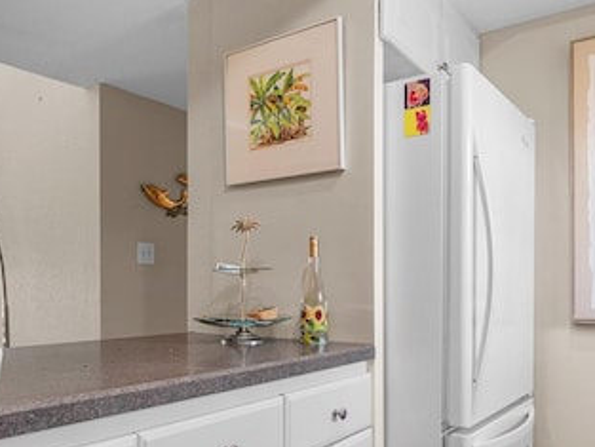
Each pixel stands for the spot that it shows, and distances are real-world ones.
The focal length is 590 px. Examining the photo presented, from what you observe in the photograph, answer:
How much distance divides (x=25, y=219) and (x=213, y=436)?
9.40 feet

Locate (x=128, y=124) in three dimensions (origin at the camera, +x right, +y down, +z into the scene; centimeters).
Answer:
(-97, -55, 338)

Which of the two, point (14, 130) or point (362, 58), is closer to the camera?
point (362, 58)

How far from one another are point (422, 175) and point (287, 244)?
1.57ft

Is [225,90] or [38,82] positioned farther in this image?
[38,82]

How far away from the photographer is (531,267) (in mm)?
2230

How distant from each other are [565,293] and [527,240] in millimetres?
342

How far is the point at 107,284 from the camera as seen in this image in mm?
3127

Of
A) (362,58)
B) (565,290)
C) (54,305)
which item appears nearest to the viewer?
(362,58)

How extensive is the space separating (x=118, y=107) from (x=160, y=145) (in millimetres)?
376

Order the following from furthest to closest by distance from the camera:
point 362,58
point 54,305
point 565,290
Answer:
point 54,305 → point 565,290 → point 362,58

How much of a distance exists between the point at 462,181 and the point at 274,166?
2.00 feet

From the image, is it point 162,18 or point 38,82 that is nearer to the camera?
point 162,18

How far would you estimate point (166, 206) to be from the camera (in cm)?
350

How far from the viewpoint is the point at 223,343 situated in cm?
176

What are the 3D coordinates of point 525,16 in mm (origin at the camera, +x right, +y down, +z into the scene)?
(890, -803, 2488)

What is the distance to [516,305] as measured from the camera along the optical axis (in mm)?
2045

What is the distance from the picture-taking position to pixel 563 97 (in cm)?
242

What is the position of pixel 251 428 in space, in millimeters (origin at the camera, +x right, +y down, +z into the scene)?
(-101, 448, 1243)

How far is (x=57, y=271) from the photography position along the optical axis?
11.0 ft

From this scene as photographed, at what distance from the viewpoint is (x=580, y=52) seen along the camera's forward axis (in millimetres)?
2377

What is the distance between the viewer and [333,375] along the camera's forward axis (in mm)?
1555

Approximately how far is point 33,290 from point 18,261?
0.24 meters
